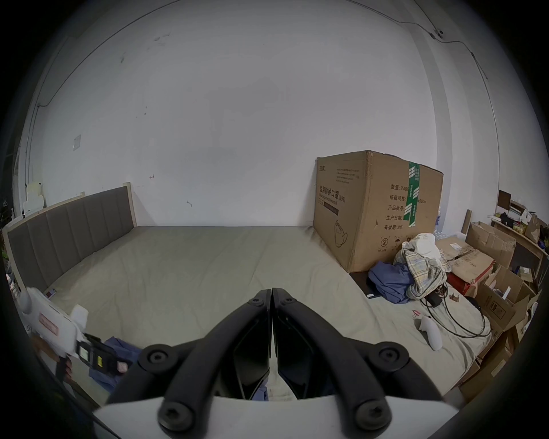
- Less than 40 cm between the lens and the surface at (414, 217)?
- no
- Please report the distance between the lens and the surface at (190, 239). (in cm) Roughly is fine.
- about 89 cm
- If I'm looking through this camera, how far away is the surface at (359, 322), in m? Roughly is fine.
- about 0.38 m
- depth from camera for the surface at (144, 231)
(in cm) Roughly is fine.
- about 97 cm
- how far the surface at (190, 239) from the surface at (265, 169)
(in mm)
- about 666 mm
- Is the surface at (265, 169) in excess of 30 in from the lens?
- yes
